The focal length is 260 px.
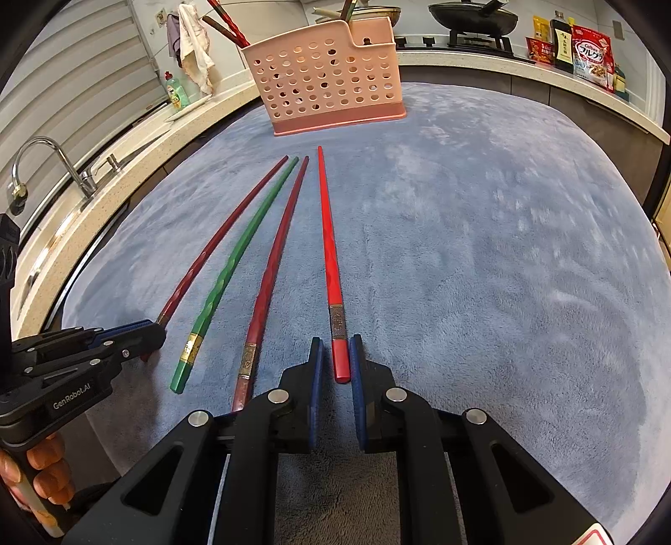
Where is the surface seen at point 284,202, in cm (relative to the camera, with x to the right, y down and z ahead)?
(-4.3, -6.0, 21.2)

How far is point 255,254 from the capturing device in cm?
18.0

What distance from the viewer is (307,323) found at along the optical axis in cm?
13.7

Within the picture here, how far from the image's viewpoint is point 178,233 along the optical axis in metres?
0.230

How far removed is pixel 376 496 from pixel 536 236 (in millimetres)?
175

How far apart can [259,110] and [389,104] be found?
36.1cm

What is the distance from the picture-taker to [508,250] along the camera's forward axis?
134mm

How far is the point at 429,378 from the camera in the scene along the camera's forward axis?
4.14 inches

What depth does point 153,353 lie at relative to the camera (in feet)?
0.481

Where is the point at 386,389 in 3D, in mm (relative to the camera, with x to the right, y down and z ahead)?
(18, 40, 83)

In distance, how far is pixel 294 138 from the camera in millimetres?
305

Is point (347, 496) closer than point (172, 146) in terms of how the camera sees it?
Yes

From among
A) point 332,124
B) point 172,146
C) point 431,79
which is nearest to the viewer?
point 332,124

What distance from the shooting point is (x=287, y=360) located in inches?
4.99

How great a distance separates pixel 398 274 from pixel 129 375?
207 mm

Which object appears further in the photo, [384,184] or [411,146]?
[411,146]

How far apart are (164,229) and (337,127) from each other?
0.245 meters

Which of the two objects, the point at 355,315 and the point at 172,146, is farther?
the point at 172,146

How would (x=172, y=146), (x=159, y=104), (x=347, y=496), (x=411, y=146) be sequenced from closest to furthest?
(x=347, y=496)
(x=411, y=146)
(x=172, y=146)
(x=159, y=104)

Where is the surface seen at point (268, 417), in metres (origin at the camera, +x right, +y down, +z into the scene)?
(-0.020, 0.042, 0.066)

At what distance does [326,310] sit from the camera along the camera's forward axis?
0.140 meters

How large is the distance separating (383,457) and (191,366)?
0.119 m

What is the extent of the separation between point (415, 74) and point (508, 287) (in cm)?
70.0
